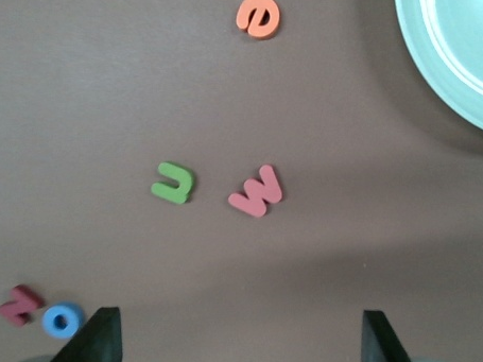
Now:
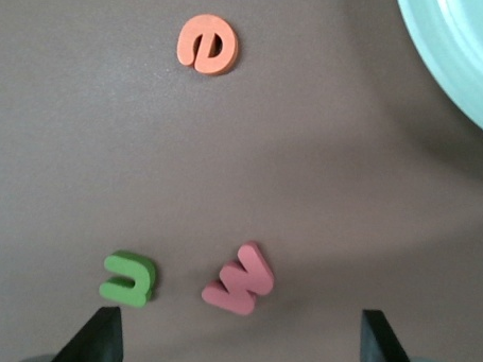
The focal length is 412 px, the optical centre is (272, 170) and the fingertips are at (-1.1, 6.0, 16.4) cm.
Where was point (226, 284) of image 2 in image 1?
[247, 192]
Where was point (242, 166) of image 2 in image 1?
[270, 107]
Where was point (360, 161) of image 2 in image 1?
[354, 114]
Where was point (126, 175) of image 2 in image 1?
[183, 104]
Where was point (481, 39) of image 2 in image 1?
[447, 40]
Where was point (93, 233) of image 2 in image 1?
[152, 144]
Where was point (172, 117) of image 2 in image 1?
[224, 66]
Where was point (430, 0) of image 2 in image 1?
[416, 8]
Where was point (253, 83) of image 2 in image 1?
[286, 48]
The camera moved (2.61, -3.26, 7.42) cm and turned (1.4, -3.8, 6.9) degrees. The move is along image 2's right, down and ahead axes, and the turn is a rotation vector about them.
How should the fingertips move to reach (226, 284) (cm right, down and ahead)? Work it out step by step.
Match in image 1: (247, 192)
Lens distortion: small
Corrected for the turn = (247, 192) rotated by (-1.4, 3.8, -6.9) degrees = (278, 203)
Disparity in y = 203 - 284 = -81 px
Pixels from centre = 203 - 170 = 33 px
Depth = (focal length · move down - pixels from centre · move ahead) / disparity = (412 · (-3.26) - 33 · 7.42) / (-81) = (-1343.12 - 244.86) / (-81) = -1587.98 / (-81) = 19.6 cm
Right of the camera = (x - centre x) · depth / focal length = (226 - 272) · 19.6 / 412 = -2.2 cm
Down from the camera = (y - centre y) · depth / focal length = (284 - 170) · 19.6 / 412 = 5.4 cm
From the fingertips = (right, down, depth) - fingertips = (-2.2, 5.4, 19.6) - (-1.1, 6.0, 16.4) = (-1.1, -0.6, 3.2) cm
Between the fingers? no
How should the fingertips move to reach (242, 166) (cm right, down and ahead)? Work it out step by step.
Match in image 1: (270, 107)
Lens distortion: small
Corrected for the turn = (270, 107) rotated by (-1.4, 3.8, -6.9) degrees = (290, 116)
Disparity in y = 116 - 166 = -50 px
Pixels from centre = 116 - 170 = -54 px
Depth = (focal length · move down - pixels from centre · move ahead) / disparity = (412 · (-3.26) - (-54) · 7.42) / (-50) = (-1343.12 - (-400.68)) / (-50) = -942.44 / (-50) = 18.8 cm
Right of the camera = (x - centre x) · depth / focal length = (242 - 272) · 18.8 / 412 = -1.4 cm
Down from the camera = (y - centre y) · depth / focal length = (166 - 170) · 18.8 / 412 = -0.2 cm
From the fingertips = (right, down, depth) - fingertips = (-1.4, -0.2, 18.8) - (-1.1, 6.0, 16.4) = (-0.3, -6.2, 2.4) cm
Between the fingers? no
